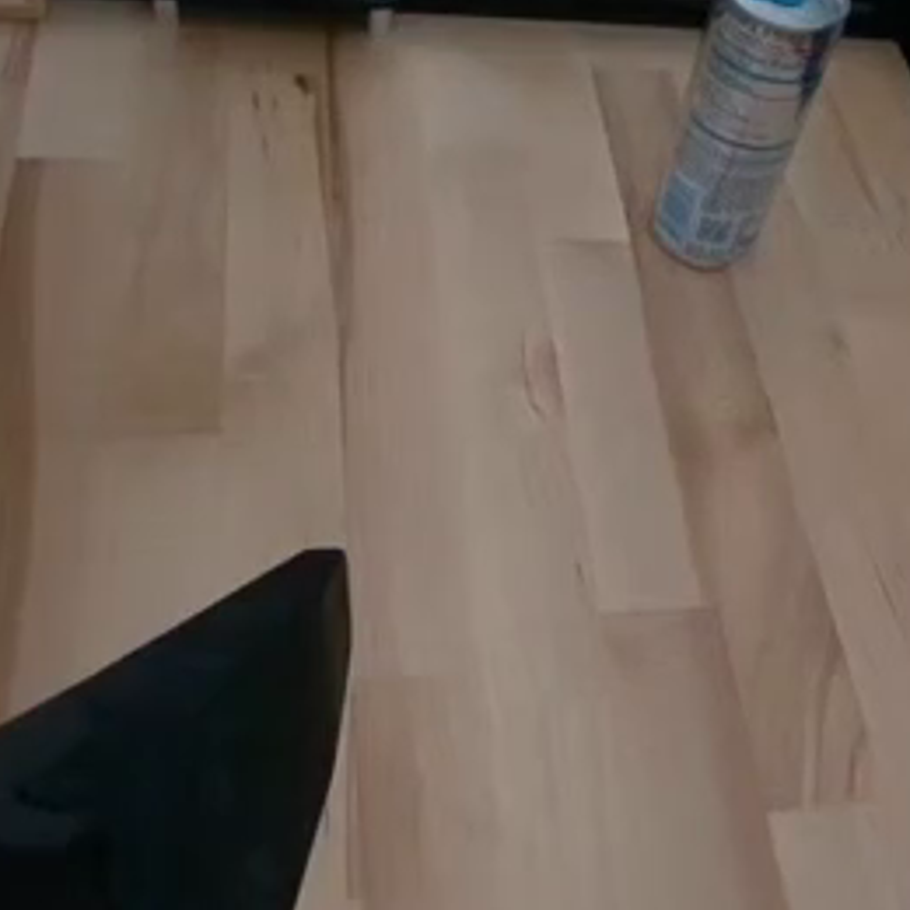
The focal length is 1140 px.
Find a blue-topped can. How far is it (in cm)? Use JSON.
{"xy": [754, 103], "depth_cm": 46.3}
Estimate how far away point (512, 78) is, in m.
0.595
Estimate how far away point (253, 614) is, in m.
0.088
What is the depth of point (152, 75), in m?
0.550
